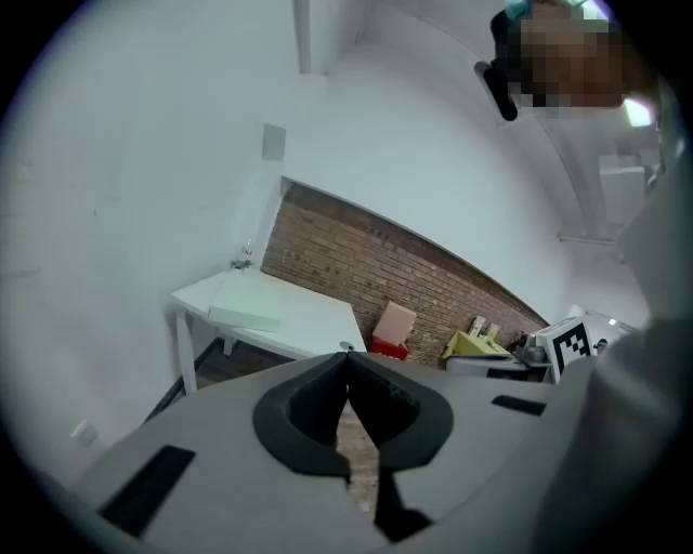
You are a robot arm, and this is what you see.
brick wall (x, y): (356, 260)
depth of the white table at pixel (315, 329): 2.3 ft
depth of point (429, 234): 4.3 ft
